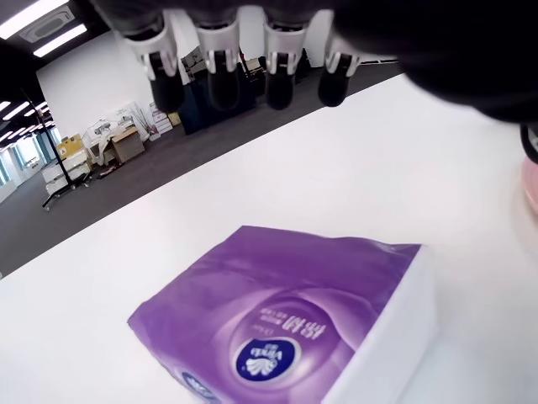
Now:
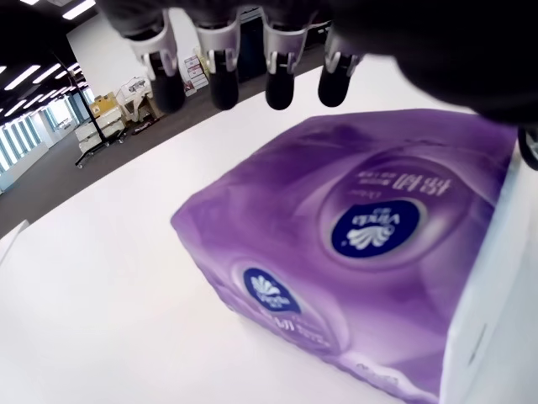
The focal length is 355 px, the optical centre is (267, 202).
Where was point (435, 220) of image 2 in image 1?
[305, 360]
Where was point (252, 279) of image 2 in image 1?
[188, 378]
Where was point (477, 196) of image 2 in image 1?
[341, 342]
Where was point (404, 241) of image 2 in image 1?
[282, 373]
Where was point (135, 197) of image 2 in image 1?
[99, 264]
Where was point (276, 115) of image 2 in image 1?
[229, 187]
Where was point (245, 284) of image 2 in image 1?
[184, 380]
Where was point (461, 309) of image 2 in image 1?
out of view
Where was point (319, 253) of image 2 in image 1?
[227, 373]
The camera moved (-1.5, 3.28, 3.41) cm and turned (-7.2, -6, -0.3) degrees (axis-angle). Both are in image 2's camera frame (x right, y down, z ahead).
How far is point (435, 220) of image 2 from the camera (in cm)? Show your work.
Same point in image 1: (305, 360)
Lens distortion: too large to triangulate
Depth by eye: about 7.2 cm
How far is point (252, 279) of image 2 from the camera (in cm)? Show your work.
Same point in image 1: (188, 378)
Lens distortion: too large to triangulate
Depth by eye: about 10.6 cm
